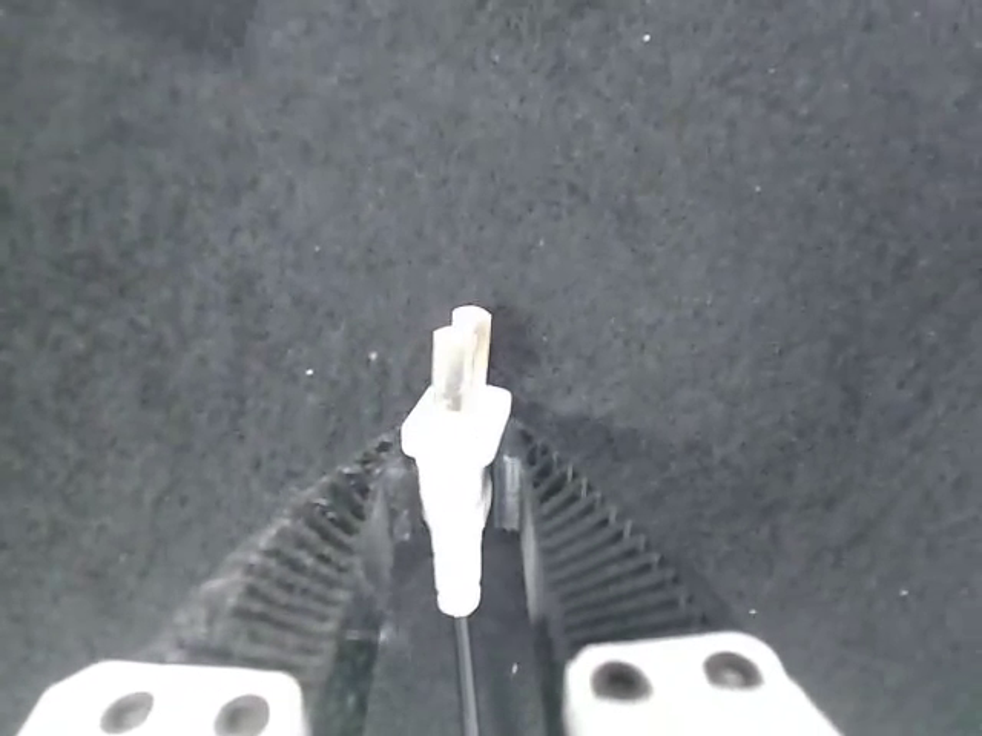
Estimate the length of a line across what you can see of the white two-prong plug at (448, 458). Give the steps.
True span ≈ 1.5 cm
Opposite edges: (402, 451), (490, 465)
Span in pixels = √((490 − 402)² + (465 − 451)²) = 89 px
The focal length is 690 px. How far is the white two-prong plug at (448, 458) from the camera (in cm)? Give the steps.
Depth = focal length × true span ÷ span in pixels = 690 × 1.5 ÷ 89 = 11.6 cm
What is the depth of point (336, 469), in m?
0.110
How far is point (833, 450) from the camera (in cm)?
12.7
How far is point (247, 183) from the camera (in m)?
0.112
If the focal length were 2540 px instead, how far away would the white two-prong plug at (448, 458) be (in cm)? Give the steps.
Depth = focal length × true span ÷ span in pixels = 2540 × 1.5 ÷ 89 = 42.8 cm
